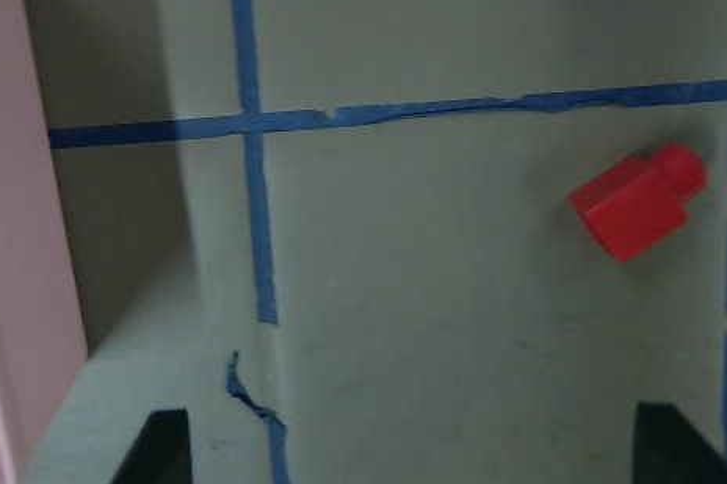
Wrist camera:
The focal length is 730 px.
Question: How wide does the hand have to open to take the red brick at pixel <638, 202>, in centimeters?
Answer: ~4.0 cm

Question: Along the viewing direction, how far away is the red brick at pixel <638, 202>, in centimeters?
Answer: ~32.7 cm

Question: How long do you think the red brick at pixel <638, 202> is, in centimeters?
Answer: ~5.9 cm

